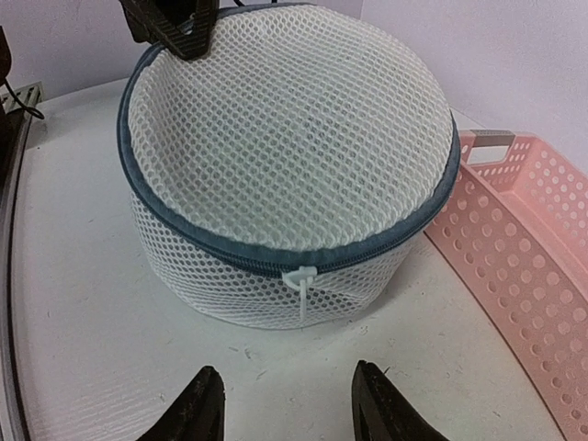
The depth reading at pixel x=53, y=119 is 36.9 centimeters.
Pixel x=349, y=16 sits 69.9 centimeters from the camera.
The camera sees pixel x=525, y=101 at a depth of 45.6 centimeters.
